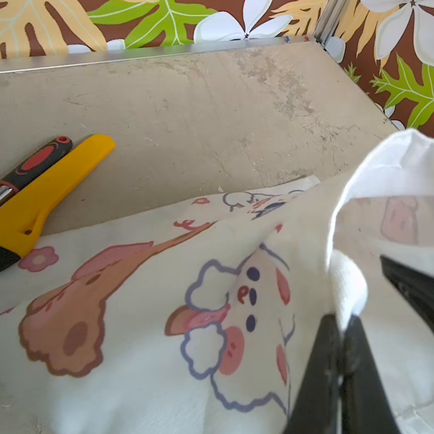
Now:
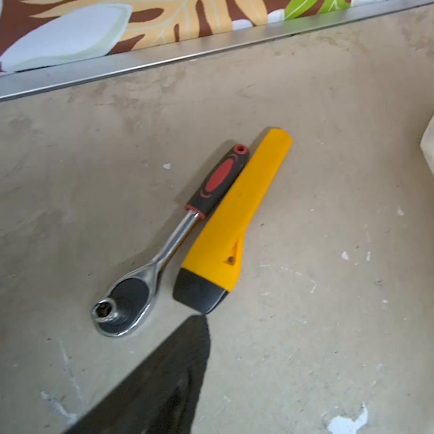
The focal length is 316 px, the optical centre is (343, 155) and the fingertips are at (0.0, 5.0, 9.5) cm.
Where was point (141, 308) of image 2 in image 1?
out of view
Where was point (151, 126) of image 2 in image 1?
out of view
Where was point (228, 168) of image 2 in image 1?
[48, 152]
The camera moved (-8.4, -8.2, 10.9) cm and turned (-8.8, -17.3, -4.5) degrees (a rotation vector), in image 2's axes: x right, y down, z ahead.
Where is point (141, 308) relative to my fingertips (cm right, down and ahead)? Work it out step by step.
In image 1: out of view, so can't triangulate
Depth ≈ 20.3 cm
Right of the camera ≈ -12.9 cm
Down from the camera ≈ 9.2 cm
From the fingertips = (right, down, depth) − fingertips = (-12.9, 9.2, 20.3) − (0.0, 5.0, 9.5) = (-12.9, 4.2, 10.8) cm
Between the fingers? no
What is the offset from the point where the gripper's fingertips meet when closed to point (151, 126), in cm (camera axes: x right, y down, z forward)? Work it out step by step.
In image 1: out of view, so can't triangulate
Depth ≈ 27.3 cm
Right of the camera ≈ -16.5 cm
Down from the camera ≈ -2.3 cm
From the fingertips = (right, down, depth) − fingertips = (-16.5, -2.3, 27.3) − (0.0, 5.0, 9.5) = (-16.5, -7.3, 17.8) cm
Between the fingers? no
